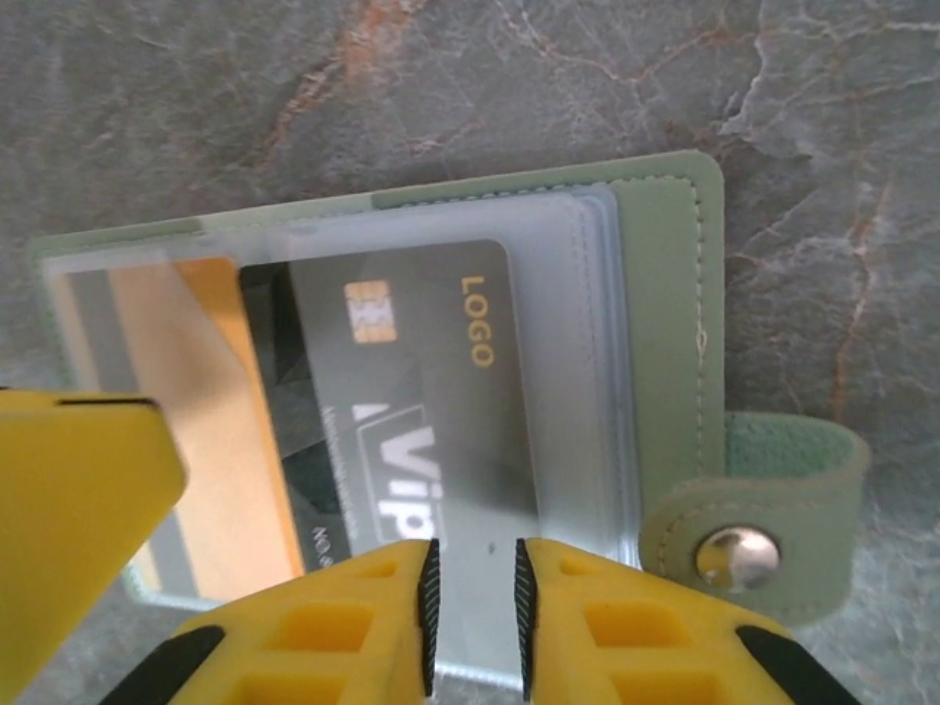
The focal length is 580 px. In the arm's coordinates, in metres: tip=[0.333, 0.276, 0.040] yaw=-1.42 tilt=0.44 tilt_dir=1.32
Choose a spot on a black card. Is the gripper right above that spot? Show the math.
Black card: pixel (397, 382)
Where the gripper would land: (510, 516)
Offset right in the picture ≈ -0.022 m
Offset up in the picture ≈ 0.025 m
Picture right, in the arm's axes = (cos(yaw), sin(yaw)) = (cos(-1.42), sin(-1.42)) = (0.150, -0.989)
Picture up, in the arm's axes = (-sin(yaw), cos(yaw)) = (0.989, 0.150)
Move = offset right * picture right + offset up * picture up = -0.022 * (0.150, -0.989) + 0.025 * (0.989, 0.150) = (0.021, 0.026) m
New position = tip + move = (0.333, 0.276) + (0.021, 0.026) = (0.354, 0.302) m
Distance to move = sqrt(0.021^2 + 0.026^2) = 0.033 m
Lined up (within 0.02 m)? 0.033 >= 0.02, so no
